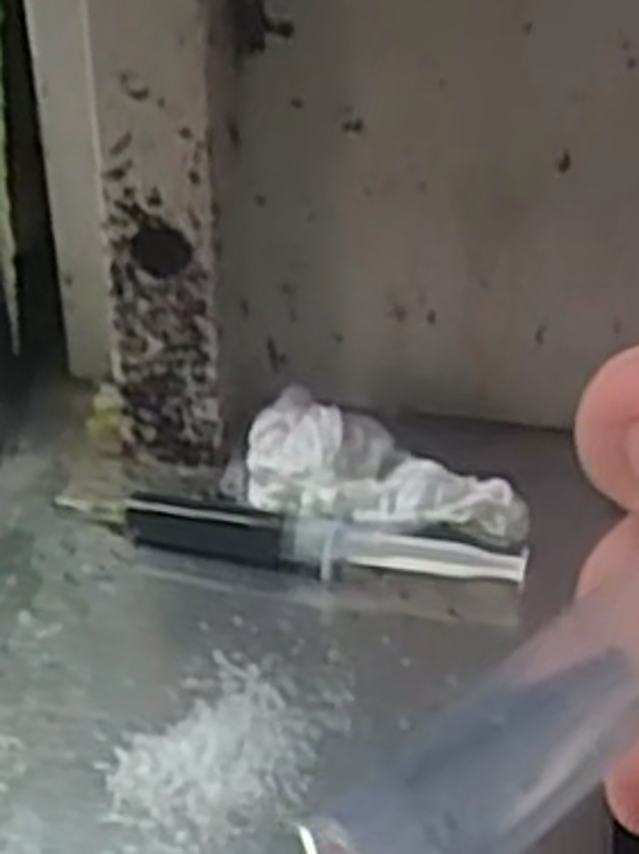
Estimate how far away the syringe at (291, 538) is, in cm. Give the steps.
Endpoints: (57, 503), (525, 576)
Actual size ≈ 17.3 cm
Apparent size = √((525 − 57)² + (576 − 503)²) = 474 px
Focal length ≈ 1490 px
Depth = focal length × actual size ÷ apparent size = 1490 × 17.3 ÷ 474 = 54.4 cm
